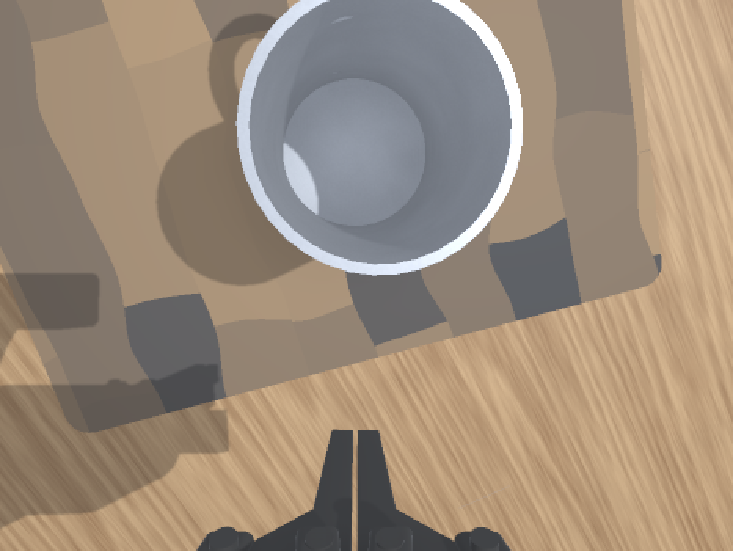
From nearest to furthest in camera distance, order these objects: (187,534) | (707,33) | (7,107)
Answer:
1. (7,107)
2. (707,33)
3. (187,534)

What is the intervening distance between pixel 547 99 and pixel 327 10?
0.480 ft

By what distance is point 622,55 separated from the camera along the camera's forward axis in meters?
0.225

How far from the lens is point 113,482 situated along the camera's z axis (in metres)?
0.246

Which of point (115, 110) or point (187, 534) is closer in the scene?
point (115, 110)

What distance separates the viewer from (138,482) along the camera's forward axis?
247 mm

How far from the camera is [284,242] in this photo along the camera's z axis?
228mm

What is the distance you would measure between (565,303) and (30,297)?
26.7 cm

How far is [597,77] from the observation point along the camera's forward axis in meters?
0.226

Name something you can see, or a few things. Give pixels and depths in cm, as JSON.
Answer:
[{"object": "mug", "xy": [379, 123], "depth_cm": 21.7}]

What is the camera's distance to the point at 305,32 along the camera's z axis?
0.124 m

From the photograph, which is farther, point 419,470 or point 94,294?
point 419,470

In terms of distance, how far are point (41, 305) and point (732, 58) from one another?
355 millimetres

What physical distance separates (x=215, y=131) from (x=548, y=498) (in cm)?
26.8

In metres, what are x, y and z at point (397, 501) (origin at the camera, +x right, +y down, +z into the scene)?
(0.018, 0.127, 0.263)

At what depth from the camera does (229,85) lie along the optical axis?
8.34 inches

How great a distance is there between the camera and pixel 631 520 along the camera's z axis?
0.921ft

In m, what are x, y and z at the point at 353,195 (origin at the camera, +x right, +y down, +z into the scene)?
(-0.006, -0.038, 0.223)
